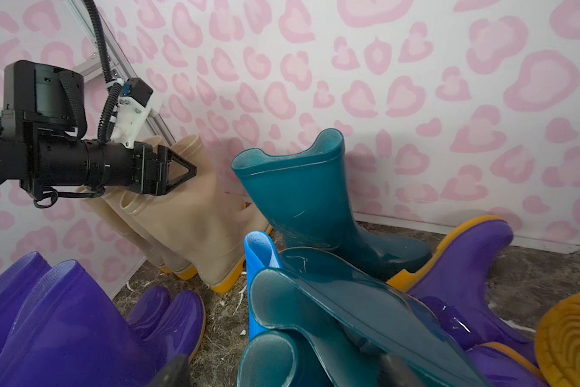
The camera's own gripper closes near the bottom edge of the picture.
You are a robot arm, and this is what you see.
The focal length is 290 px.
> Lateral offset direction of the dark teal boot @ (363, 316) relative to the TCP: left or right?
right
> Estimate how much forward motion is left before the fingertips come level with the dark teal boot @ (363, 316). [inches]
2.9
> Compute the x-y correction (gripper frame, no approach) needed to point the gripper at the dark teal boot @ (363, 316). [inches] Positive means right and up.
2.0, -2.1
